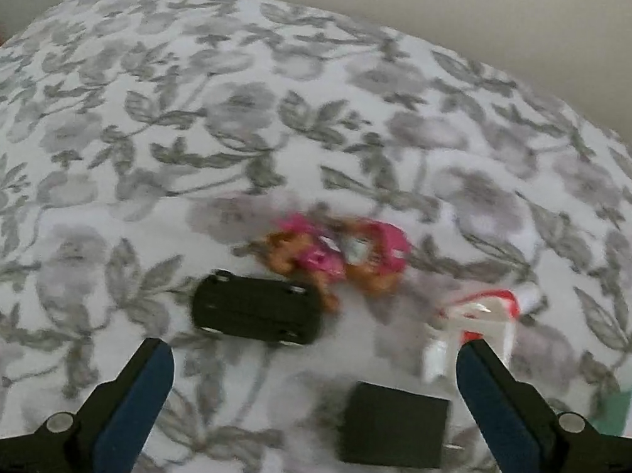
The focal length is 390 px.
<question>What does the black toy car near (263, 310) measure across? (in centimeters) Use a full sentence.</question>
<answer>The physical width of the black toy car near (263, 310) comes out to 3.3cm.</answer>
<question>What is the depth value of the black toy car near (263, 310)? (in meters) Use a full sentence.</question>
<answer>Measured from the camera, the black toy car near (263, 310) is 0.202m away.</answer>
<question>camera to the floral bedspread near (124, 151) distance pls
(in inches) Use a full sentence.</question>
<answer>Along the camera's viewing axis, the floral bedspread near (124, 151) is 11.5in out.</answer>
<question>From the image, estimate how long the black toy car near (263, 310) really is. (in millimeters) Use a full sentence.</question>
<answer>The real-world length of the black toy car near (263, 310) comes to approximately 72mm.</answer>
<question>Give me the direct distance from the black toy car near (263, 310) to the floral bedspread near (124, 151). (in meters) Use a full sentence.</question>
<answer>The straight-line distance between the black toy car near (263, 310) and the floral bedspread near (124, 151) is 0.195m.</answer>
